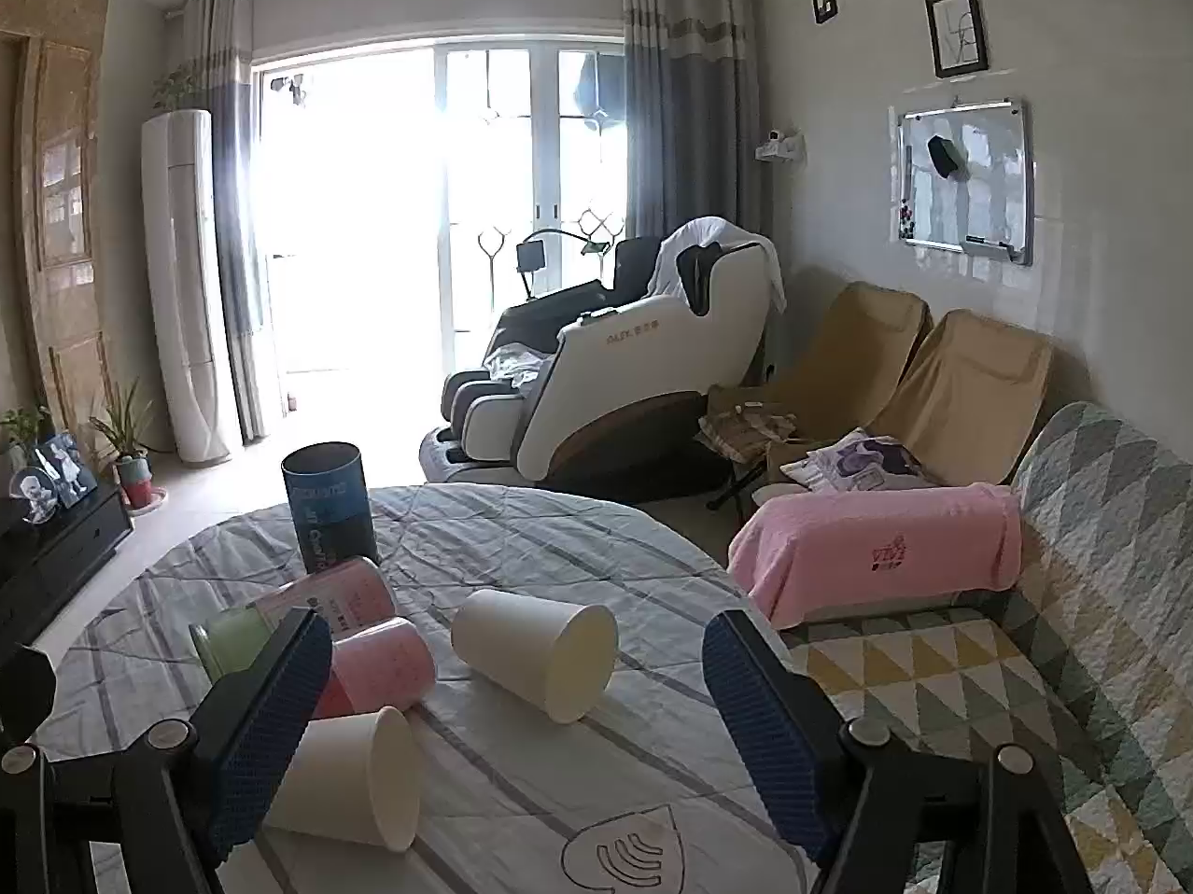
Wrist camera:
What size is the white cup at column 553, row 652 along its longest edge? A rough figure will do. In real life, the white cup at column 553, row 652 is about 101 millimeters long.
